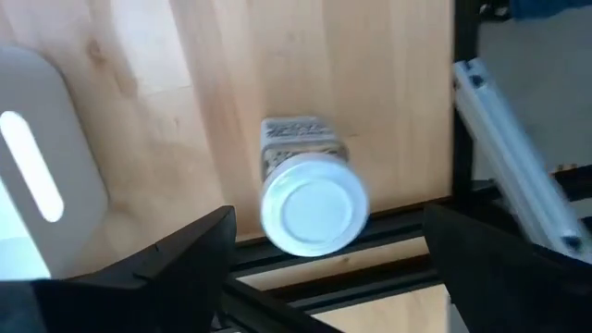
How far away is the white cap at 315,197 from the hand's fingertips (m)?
Approx. 0.011 m

